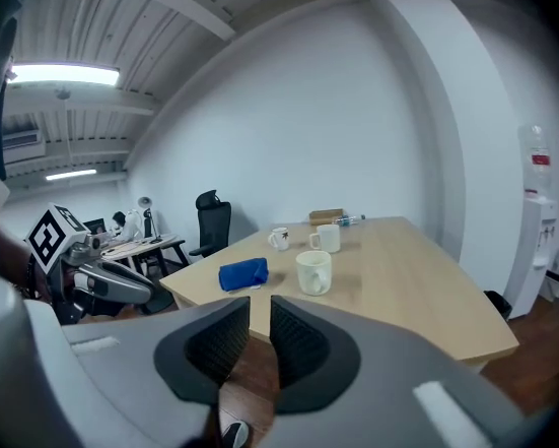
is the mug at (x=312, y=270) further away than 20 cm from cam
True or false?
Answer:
true
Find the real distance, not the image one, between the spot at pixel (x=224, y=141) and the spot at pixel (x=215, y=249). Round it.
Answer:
around 104 cm
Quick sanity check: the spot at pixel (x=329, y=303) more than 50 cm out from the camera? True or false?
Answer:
false
